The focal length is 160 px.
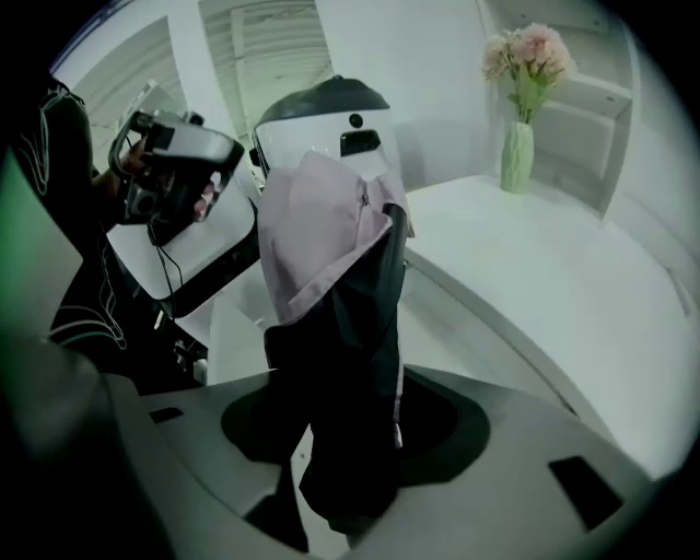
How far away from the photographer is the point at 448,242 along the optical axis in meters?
0.153

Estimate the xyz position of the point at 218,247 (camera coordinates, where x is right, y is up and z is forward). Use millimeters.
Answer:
(-398, 98, 413)

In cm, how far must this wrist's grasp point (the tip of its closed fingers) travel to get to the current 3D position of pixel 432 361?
23.0

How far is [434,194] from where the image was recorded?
242 millimetres

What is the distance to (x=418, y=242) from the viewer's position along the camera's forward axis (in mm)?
162

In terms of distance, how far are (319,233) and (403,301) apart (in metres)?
0.294

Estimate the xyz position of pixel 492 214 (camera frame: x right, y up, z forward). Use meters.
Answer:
(0.193, 0.089, 0.175)

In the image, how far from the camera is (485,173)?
0.302m

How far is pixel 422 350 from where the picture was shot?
272mm

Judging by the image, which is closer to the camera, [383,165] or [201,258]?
[201,258]

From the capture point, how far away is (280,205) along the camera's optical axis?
0.085m

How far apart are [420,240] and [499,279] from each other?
84 millimetres

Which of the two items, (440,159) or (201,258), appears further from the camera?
(440,159)

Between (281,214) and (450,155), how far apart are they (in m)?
0.820

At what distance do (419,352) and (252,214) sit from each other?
56.8cm

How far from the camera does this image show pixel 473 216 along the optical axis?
18.0 centimetres

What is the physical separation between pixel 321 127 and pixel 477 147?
0.567m

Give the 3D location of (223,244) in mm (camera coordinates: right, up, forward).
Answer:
(-382, 108, 419)

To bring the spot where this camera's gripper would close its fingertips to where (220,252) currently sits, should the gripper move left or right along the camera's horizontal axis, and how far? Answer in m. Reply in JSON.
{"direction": "left", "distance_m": 0.390}

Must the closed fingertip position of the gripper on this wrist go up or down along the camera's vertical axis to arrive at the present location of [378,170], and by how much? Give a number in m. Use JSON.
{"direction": "up", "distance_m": 0.509}

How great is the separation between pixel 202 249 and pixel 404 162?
93.5 cm

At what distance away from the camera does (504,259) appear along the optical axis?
0.123 m

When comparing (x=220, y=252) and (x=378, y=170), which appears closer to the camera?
(x=220, y=252)

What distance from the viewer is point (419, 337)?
0.288 m

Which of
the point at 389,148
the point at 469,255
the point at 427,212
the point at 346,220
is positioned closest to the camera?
the point at 346,220

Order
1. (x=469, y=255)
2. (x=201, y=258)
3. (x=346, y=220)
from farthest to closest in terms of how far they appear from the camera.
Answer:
1. (x=201, y=258)
2. (x=469, y=255)
3. (x=346, y=220)

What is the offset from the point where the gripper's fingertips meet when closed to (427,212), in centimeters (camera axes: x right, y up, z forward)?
(10.9, 14.4, 9.5)
